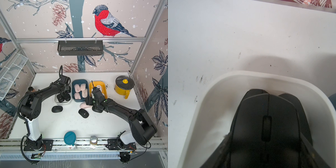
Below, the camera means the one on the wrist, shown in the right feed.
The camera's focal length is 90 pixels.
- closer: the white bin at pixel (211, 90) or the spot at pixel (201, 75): The white bin at pixel (211, 90)
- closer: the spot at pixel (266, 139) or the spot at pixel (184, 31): The spot at pixel (266, 139)
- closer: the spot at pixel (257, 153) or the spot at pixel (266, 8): The spot at pixel (257, 153)
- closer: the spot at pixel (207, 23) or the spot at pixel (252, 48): The spot at pixel (252, 48)
